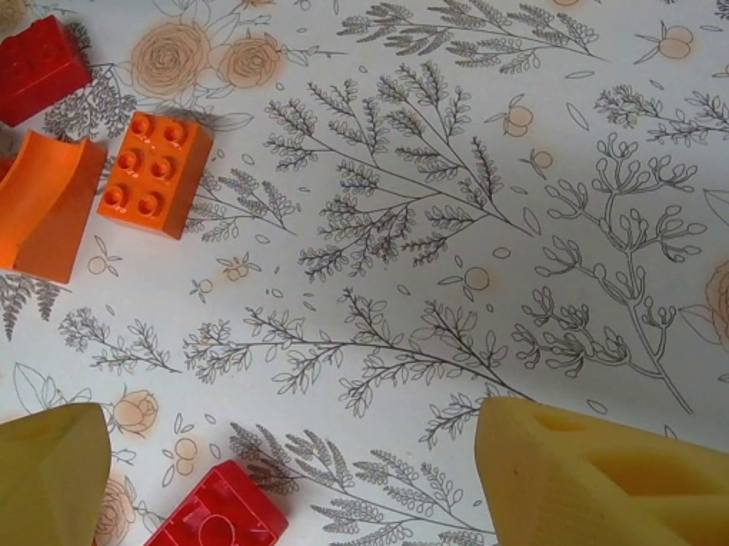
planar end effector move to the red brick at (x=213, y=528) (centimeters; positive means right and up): (-2.5, -10.5)
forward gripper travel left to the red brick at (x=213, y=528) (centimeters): 5.6
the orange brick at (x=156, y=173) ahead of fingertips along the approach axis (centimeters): 14.7
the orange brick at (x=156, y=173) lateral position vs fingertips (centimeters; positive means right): -5.4
